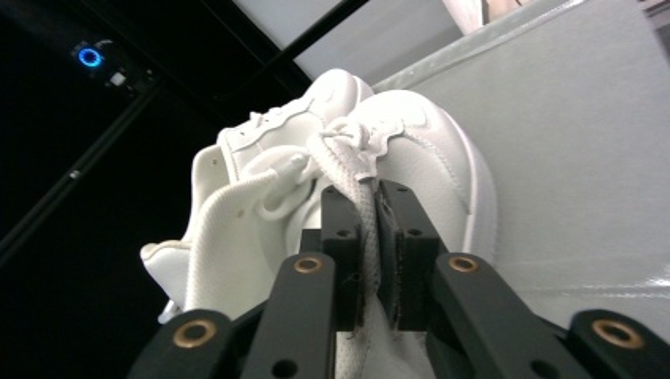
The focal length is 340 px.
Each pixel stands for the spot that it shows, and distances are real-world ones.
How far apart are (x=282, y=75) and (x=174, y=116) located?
1.423ft

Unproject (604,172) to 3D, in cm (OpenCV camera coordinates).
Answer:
(12.5, -0.8, 15.6)

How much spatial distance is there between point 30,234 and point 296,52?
2.946 feet

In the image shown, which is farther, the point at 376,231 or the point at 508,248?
the point at 508,248

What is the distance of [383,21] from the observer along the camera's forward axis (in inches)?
56.92

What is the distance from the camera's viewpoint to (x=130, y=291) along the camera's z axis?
3.484 feet

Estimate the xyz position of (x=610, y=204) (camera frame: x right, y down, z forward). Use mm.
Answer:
(119, 6, 146)

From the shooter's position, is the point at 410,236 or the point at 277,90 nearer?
the point at 410,236

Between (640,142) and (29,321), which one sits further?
(29,321)

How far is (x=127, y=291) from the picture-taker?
1.055 m

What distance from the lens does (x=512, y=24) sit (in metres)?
0.275

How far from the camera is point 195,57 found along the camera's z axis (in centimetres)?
127.7

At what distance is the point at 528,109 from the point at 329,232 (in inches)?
7.33

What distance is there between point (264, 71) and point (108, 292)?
86.1cm

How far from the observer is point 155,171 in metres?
1.171

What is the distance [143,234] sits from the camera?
1114mm

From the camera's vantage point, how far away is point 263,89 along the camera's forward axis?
133.4 centimetres
